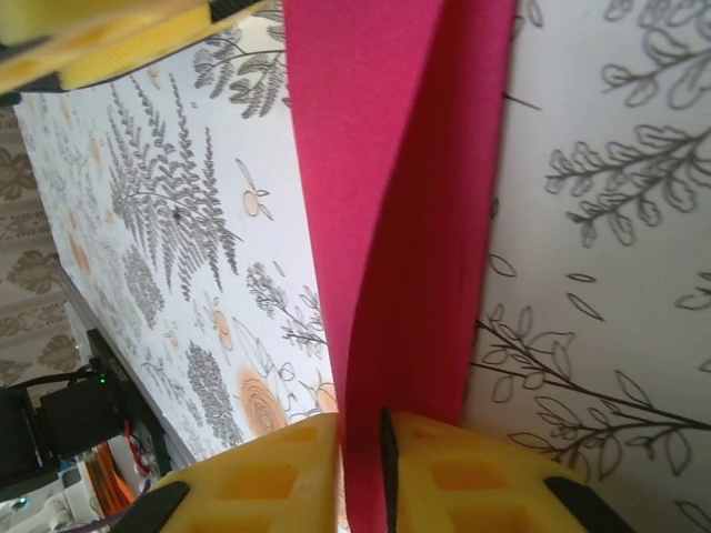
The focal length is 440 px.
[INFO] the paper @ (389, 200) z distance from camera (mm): 76
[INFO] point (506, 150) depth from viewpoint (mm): 66
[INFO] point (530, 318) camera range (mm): 71
